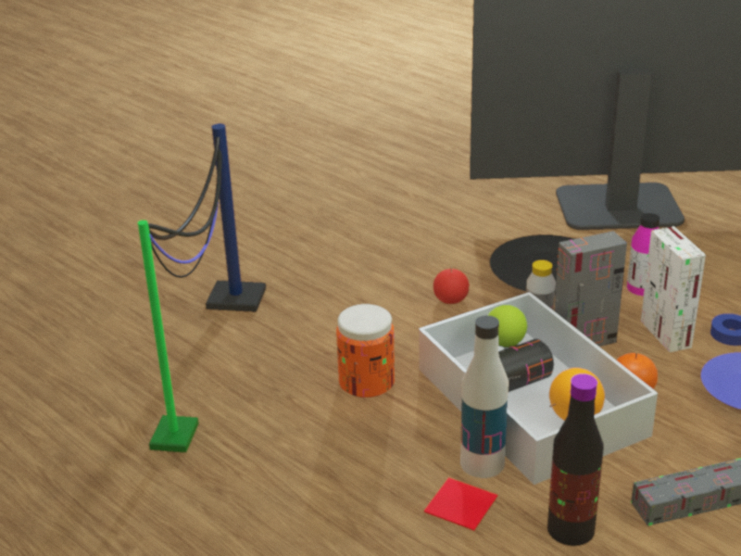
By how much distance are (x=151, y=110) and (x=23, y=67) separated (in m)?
0.488

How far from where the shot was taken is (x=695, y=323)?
5.656 ft

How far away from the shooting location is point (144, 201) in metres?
2.222

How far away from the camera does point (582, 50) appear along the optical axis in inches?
77.88

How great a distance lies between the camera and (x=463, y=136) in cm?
244.5

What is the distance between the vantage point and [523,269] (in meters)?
1.956

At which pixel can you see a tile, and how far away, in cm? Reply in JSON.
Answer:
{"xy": [460, 503], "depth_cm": 146.0}

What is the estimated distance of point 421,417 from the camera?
1.619 meters

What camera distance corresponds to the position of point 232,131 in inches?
98.53

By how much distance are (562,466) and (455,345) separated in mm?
417

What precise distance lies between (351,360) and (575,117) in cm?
71.0

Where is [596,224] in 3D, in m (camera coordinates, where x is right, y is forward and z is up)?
(0.417, 2.072, 0.098)

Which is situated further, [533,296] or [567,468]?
[533,296]

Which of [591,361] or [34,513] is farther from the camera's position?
[591,361]

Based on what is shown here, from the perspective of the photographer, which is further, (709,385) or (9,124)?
(9,124)

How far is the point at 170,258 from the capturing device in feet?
5.017

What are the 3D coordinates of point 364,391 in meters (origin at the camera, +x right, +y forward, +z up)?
(-0.009, 1.649, -0.166)

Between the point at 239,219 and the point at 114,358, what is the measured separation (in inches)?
18.72
